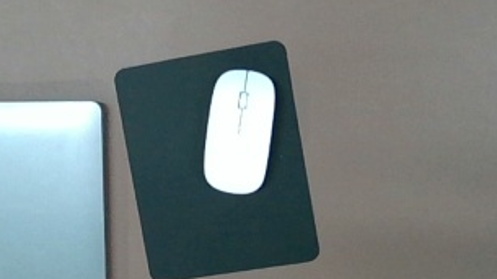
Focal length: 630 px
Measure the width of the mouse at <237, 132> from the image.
5.8 cm
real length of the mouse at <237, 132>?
11.2 cm
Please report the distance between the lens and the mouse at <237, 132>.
57.5 cm
